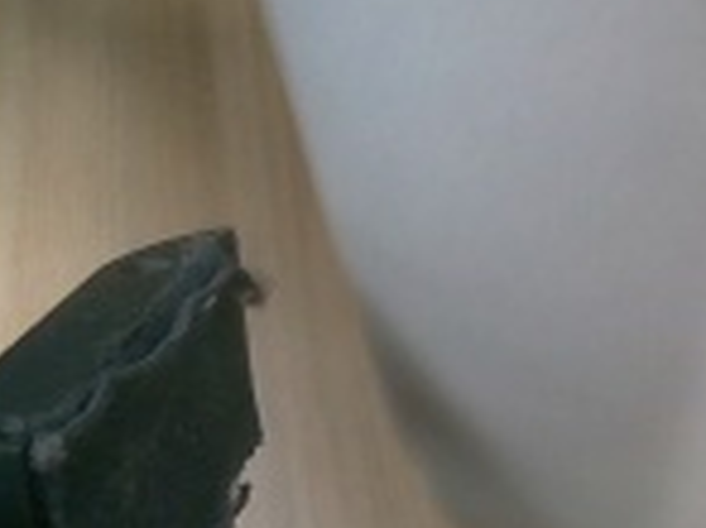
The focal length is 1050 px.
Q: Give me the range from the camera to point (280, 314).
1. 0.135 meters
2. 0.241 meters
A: 2. 0.241 meters
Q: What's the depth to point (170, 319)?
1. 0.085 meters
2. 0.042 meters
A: 1. 0.085 meters
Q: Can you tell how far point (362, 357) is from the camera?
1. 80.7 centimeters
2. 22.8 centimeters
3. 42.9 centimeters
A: 2. 22.8 centimeters
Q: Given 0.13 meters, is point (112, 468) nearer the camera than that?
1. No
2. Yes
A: 2. Yes
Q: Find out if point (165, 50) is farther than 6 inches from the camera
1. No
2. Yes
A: 2. Yes
